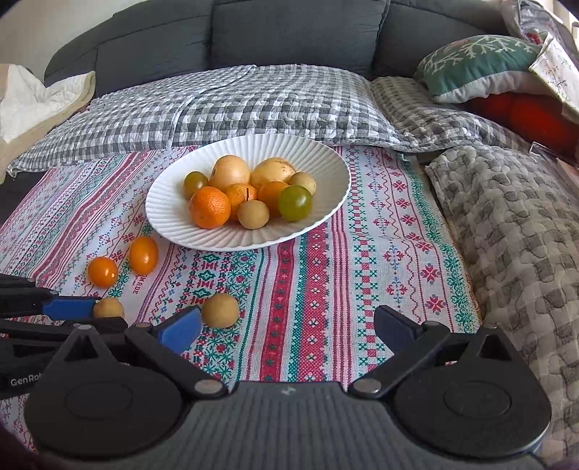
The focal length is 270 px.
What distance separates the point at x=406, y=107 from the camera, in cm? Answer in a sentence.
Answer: The range from the camera to the point at x=406, y=107 is 43.3 cm.
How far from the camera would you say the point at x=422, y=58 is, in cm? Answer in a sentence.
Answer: The distance from the camera to the point at x=422, y=58 is 59.1 cm.
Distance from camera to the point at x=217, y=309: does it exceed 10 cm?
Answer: Yes
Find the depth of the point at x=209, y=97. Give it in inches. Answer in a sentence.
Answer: Measured from the camera, the point at x=209, y=97 is 17.3 in away.
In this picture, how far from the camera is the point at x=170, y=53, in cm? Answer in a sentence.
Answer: From where the picture was taken, the point at x=170, y=53 is about 73.9 cm away.
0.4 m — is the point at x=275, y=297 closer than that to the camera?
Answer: Yes
